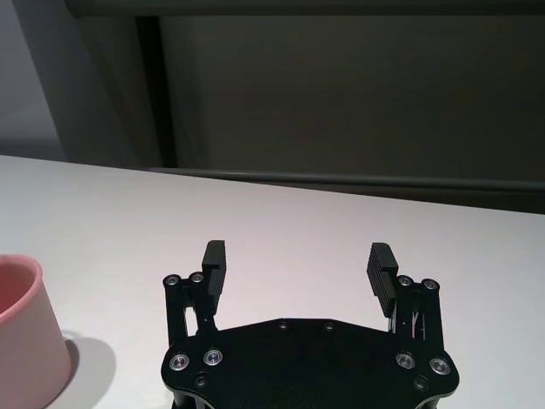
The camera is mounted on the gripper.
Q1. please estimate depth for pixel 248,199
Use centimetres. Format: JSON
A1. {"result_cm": 44.2}

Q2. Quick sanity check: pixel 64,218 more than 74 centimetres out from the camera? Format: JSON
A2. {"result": false}

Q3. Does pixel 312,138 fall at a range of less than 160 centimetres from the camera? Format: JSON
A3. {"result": true}

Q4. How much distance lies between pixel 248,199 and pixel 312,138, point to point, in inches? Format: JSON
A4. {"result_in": 20.8}

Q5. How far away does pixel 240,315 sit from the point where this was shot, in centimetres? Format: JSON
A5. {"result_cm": 27.7}

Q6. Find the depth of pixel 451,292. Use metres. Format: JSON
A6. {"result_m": 0.294}

